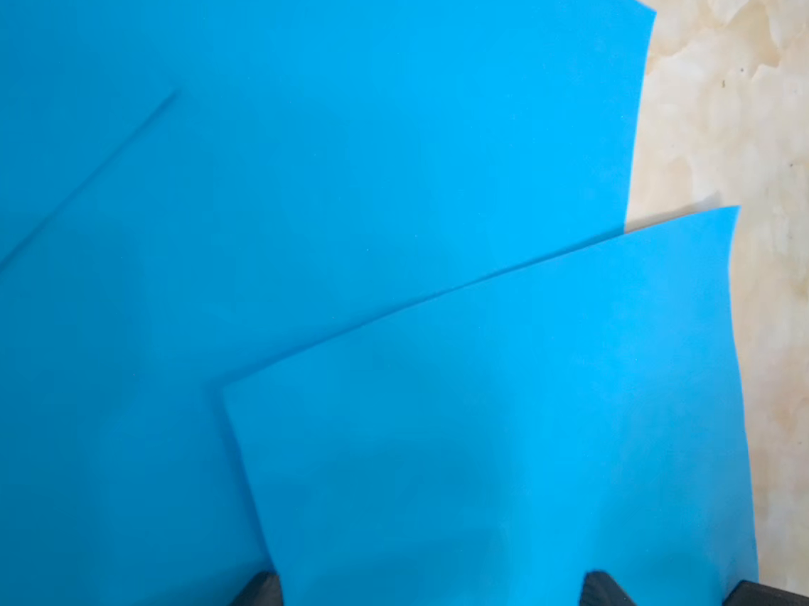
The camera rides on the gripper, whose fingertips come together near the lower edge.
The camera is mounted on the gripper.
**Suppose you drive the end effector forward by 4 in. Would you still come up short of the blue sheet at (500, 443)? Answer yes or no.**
no

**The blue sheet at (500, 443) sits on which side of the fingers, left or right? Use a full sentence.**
Horizontally, the blue sheet at (500, 443) is offset from the gripper to the right.

